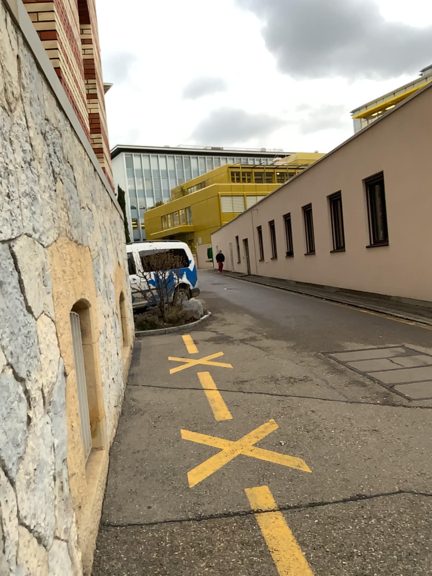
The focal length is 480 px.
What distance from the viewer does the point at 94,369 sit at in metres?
3.30

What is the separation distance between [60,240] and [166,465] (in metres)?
1.78

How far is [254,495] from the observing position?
2771mm

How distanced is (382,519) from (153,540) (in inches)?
47.2

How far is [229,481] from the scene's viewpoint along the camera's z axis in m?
3.00

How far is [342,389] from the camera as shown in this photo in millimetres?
4742

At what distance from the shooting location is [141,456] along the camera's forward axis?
11.3ft

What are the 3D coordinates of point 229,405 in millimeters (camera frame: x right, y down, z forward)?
(135, 1152, 4488)

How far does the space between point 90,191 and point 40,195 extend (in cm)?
196

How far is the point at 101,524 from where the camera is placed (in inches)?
102

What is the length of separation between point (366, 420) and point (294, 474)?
114 cm

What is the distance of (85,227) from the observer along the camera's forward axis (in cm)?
350

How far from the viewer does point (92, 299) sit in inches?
133

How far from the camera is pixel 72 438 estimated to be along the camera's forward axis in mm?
2256

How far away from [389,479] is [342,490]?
33cm

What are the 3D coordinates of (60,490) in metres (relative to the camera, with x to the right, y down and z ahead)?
(-0.59, 0.80, 1.83)

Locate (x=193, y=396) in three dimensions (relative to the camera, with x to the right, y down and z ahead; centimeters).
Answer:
(-22, 116, 489)

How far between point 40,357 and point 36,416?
9.1 inches
